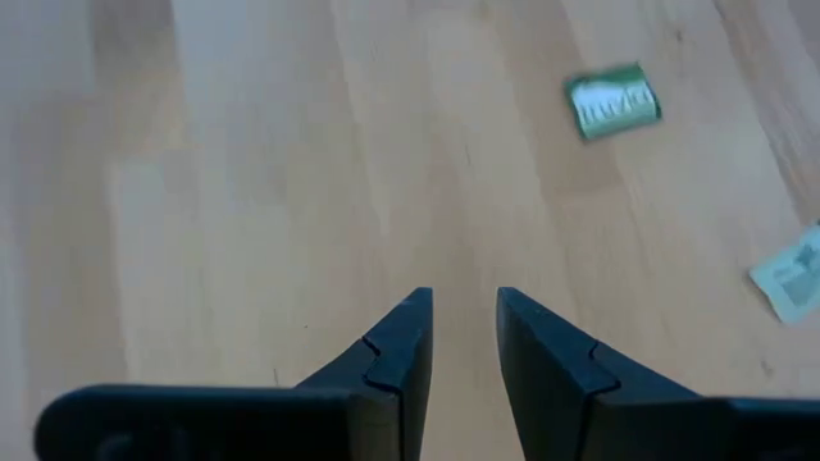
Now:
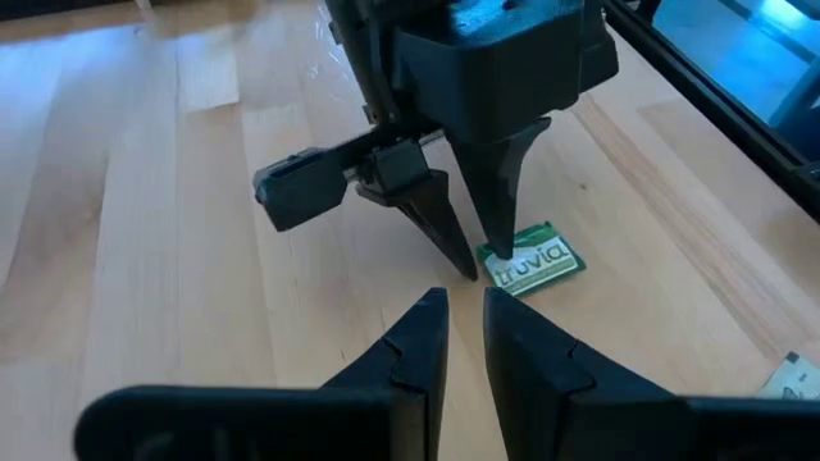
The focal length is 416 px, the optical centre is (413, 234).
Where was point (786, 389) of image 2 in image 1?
[807, 243]
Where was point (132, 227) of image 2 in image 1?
[211, 23]
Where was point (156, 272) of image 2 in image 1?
[246, 75]
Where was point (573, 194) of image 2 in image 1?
[668, 38]
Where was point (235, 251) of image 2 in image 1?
[322, 62]
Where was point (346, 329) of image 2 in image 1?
[435, 151]
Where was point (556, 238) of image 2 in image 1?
[643, 83]
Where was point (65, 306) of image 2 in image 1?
[163, 102]
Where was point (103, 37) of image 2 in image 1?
out of view
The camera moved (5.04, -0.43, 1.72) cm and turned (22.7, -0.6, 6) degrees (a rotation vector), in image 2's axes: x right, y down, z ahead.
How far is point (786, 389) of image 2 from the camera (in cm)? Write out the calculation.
In image 1: (807, 243)
Lens distortion: small
Corrected for the turn = (807, 243) rotated by (-22.7, 0.6, -6) degrees = (852, 372)
Disparity in x = 852 − 786 = 66 px
Pixels from centre = 852 − 413 = 439 px
Depth = (focal length × move right − pixels from centre × move ahead) / disparity = (416 × 5.04 − 439 × 1.72) / 66 = (2096.64 − 755.08) / 66 = 1341.56 / 66 = 20.3 cm
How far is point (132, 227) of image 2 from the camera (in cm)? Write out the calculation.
In image 1: (211, 23)
Lens distortion: small
Corrected for the turn = (211, 23) rotated by (-22.7, 0.6, -6) degrees = (225, 223)
Disparity in x = 225 − 132 = 93 px
Pixels from centre = 225 − 413 = -188 px
Depth = (focal length × move right − pixels from centre × move ahead) / disparity = (416 × 5.04 − (-188) × 1.72) / 93 = (2096.64 − (-323.36)) / 93 = 2420 / 93 = 26.0 cm
